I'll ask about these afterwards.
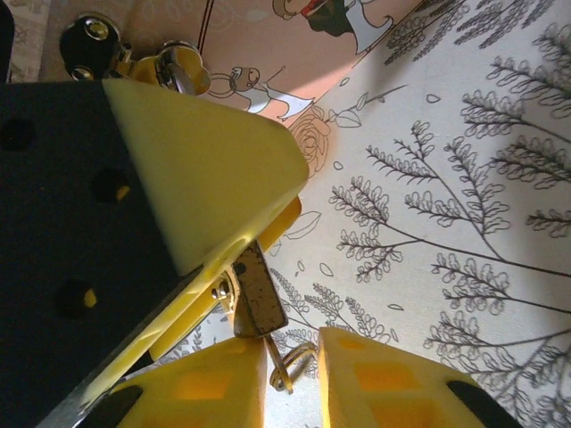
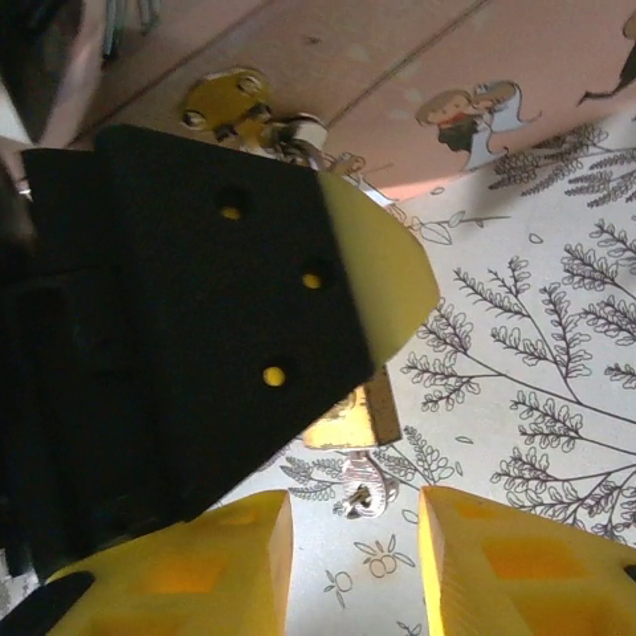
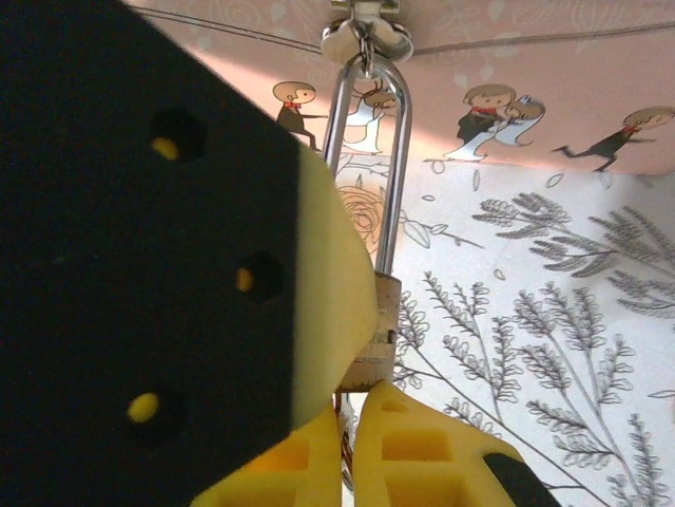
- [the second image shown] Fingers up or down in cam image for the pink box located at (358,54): up
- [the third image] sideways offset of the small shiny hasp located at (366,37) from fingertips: right 0.6 cm
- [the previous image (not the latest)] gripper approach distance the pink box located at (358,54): 5.0 cm
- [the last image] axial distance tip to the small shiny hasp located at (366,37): 4.4 cm
